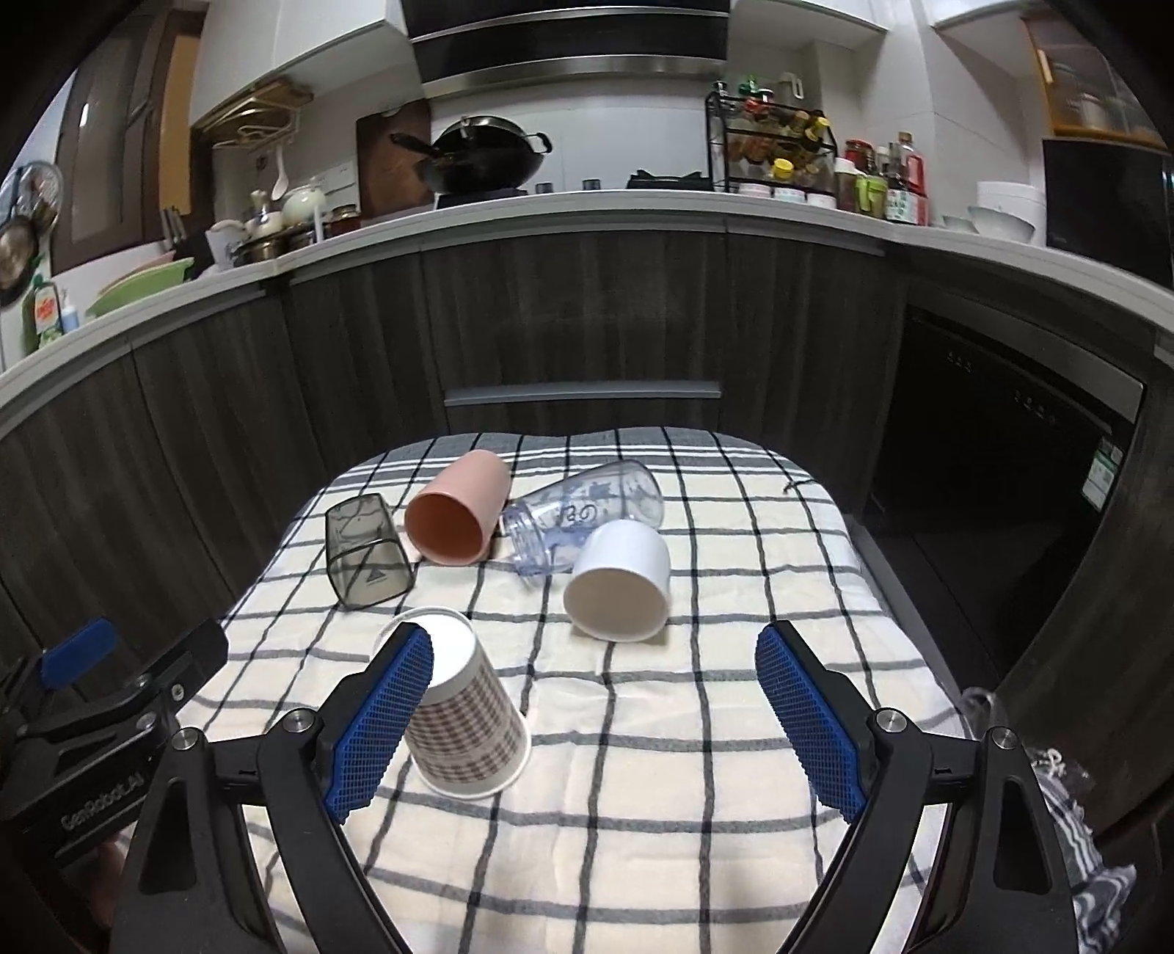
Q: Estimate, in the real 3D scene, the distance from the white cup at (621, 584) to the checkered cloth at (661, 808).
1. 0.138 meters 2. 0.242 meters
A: 1. 0.138 meters
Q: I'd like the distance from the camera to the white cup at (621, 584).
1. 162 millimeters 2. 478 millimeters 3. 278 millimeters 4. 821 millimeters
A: 3. 278 millimeters
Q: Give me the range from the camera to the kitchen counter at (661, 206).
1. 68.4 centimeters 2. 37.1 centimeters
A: 1. 68.4 centimeters
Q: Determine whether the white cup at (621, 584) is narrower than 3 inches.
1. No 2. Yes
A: 2. Yes
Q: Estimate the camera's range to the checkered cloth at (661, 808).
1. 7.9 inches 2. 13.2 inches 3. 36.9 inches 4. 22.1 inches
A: 1. 7.9 inches
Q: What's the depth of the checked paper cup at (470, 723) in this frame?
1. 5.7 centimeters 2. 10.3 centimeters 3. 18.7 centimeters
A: 3. 18.7 centimeters
